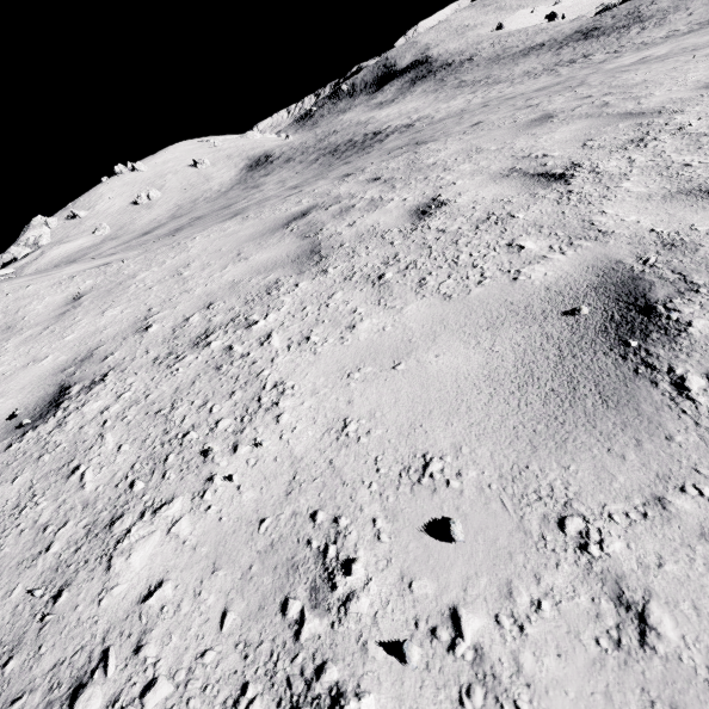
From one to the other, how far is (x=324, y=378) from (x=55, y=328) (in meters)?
3.45

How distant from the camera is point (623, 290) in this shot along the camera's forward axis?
67.4 inches

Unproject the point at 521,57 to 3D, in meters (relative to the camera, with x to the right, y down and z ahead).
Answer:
(30.76, -54.74, 72.55)

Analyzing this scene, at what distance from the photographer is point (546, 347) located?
153cm

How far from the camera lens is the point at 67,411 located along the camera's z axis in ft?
7.27

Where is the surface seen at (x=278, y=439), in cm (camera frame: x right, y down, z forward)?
(-30, 34, 151)

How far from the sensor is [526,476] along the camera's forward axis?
109cm

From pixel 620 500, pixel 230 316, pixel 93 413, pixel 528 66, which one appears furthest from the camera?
pixel 528 66

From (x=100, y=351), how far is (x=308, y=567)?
262 cm

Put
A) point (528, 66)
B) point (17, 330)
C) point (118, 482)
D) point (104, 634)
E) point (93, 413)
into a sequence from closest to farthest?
point (104, 634) → point (118, 482) → point (93, 413) → point (17, 330) → point (528, 66)

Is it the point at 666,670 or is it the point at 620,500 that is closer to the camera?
the point at 666,670

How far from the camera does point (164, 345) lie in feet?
8.59

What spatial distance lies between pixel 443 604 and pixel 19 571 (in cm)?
146

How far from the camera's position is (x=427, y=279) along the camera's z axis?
2347mm

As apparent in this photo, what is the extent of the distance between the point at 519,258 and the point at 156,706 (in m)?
2.42

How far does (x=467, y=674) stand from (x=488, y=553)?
0.86 feet

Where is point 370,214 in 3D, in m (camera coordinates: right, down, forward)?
(0.17, -1.46, 4.02)

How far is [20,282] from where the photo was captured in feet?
18.6

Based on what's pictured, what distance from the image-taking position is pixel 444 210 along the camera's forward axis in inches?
134

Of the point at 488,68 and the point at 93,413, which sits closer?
the point at 93,413

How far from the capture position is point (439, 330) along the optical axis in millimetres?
1852

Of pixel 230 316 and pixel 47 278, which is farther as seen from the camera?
pixel 47 278

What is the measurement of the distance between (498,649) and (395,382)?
972mm
